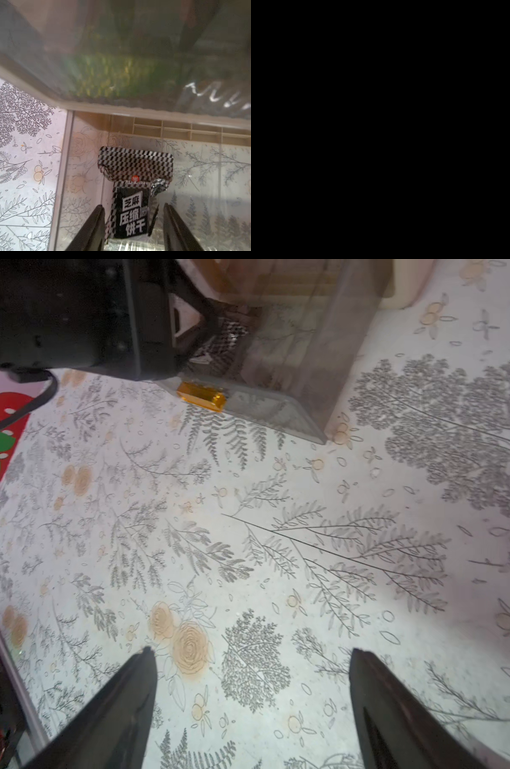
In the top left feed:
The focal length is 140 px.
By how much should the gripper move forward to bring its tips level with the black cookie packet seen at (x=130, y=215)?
0.5 centimetres
